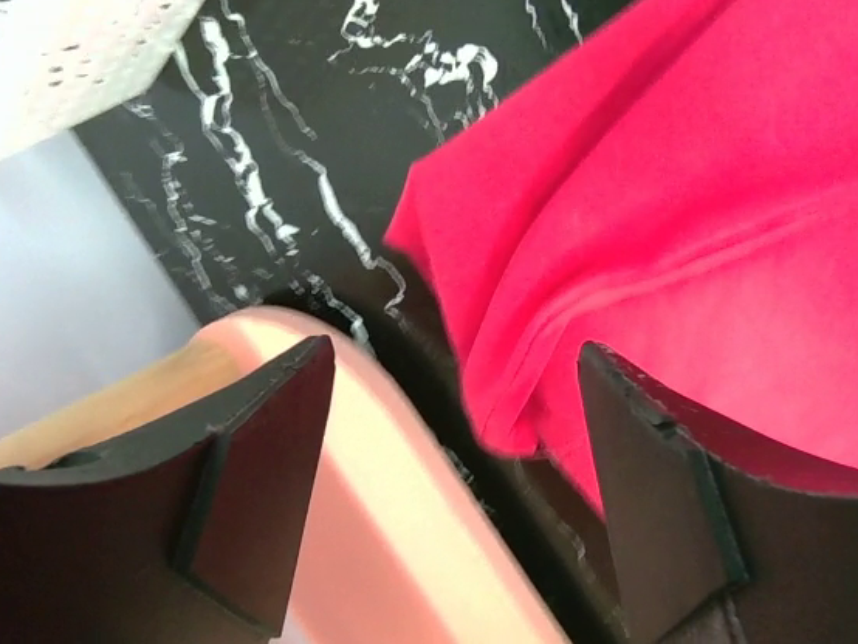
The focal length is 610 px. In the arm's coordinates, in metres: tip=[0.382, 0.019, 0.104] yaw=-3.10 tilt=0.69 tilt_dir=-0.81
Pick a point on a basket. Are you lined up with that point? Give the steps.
Basket: pixel (82, 2)
Spot straight below the gripper: (559, 267)
Offset right in the image ≈ -0.136 m
Offset up in the image ≈ 0.084 m
Image right, in the arm's axes = (cos(yaw), sin(yaw)) = (cos(-3.10), sin(-3.10)) = (-0.999, -0.042)
Image up, in the arm's axes = (-sin(yaw), cos(yaw)) = (0.042, -0.999)
Move = offset right × image right + offset up × image up = -0.136 × (-0.999, -0.042) + 0.084 × (0.042, -0.999) = (0.139, -0.078) m
Goal = tip + move = (0.382, 0.019) + (0.139, -0.078) = (0.521, -0.059) m
Distance to move = √(0.139² + (-0.078)²) = 0.159 m
Lined up (within 0.02 m)? 0.159 ≥ 0.02, so no
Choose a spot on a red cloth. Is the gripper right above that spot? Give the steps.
Red cloth: pixel (716, 195)
Spot straight below the gripper: (559, 267)
Offset right in the image ≈ 0.045 m
Offset up in the image ≈ 0.029 m
Image right, in the arm's axes = (cos(yaw), sin(yaw)) = (cos(-3.10), sin(-3.10)) = (-0.999, -0.042)
Image up, in the arm's axes = (-sin(yaw), cos(yaw)) = (0.042, -0.999)
Move = offset right × image right + offset up × image up = 0.045 × (-0.999, -0.042) + 0.029 × (0.042, -0.999) = (-0.044, -0.031) m
Goal = tip + move = (0.382, 0.019) + (-0.044, -0.031) = (0.338, -0.012) m
Distance to move = √((-0.044)² + (-0.031)²) = 0.054 m
Lined up (within 0.02 m)? 0.054 ≥ 0.02, so no
